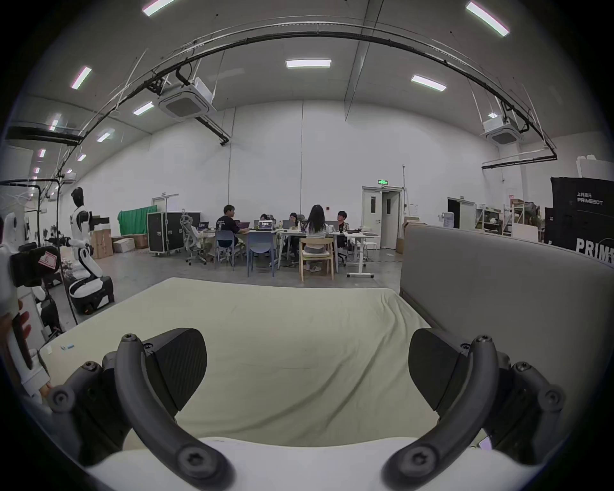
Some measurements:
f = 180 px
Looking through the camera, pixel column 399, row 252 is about 5.60 metres away.
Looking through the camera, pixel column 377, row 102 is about 4.95 metres away.
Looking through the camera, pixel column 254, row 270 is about 3.51 metres away.
